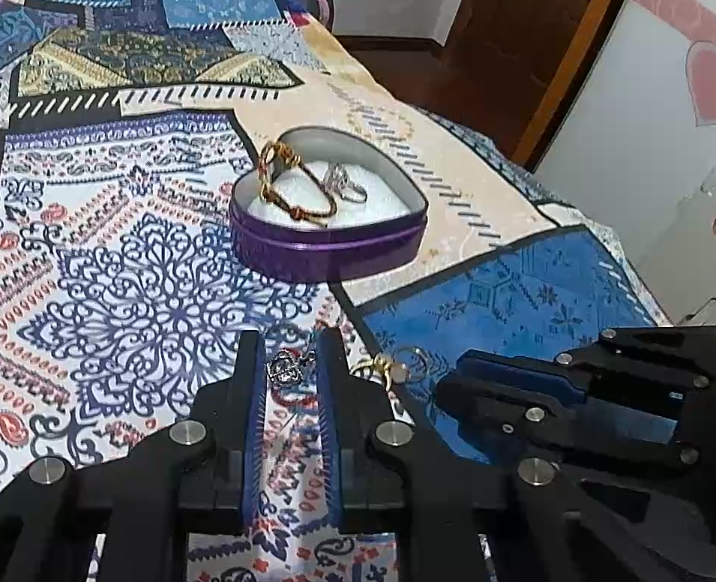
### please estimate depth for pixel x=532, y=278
25.6 cm

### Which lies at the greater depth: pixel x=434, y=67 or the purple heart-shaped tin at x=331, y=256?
Pixel x=434, y=67

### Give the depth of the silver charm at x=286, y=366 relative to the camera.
19.9 cm

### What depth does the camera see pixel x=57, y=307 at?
17.8 cm

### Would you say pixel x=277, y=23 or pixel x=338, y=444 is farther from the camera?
Pixel x=277, y=23

